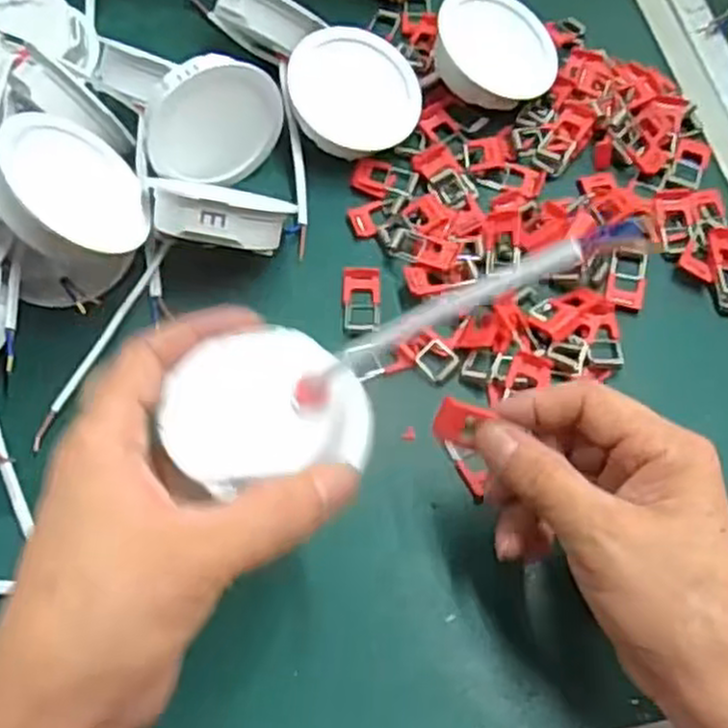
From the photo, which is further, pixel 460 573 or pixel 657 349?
pixel 657 349

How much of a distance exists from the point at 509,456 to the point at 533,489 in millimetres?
15

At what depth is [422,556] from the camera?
13.21 inches

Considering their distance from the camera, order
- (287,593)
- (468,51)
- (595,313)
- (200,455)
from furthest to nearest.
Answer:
(468,51), (595,313), (287,593), (200,455)

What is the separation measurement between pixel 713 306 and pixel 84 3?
400 mm

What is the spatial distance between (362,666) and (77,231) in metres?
0.220

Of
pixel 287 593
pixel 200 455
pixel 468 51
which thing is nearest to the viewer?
pixel 200 455

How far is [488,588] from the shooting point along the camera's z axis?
0.329 metres

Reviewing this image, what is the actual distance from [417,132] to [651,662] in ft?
0.961

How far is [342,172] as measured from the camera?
1.370ft

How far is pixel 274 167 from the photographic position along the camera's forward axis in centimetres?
42.7

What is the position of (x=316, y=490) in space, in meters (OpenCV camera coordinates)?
(-0.014, 0.038, 0.232)

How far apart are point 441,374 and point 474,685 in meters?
0.137

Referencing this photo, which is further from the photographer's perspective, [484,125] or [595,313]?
[484,125]

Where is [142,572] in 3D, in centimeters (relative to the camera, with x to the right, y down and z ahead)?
(-5.9, 5.5, 20.6)

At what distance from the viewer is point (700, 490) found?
259 mm

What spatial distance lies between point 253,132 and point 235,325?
16.8 centimetres

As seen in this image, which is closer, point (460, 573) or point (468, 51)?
point (460, 573)

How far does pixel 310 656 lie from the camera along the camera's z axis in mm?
319

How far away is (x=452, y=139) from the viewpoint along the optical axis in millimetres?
429

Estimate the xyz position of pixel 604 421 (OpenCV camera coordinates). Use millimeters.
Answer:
(86, 21, 278)

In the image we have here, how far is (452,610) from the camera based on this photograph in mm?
326

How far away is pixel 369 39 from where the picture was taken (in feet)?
1.363
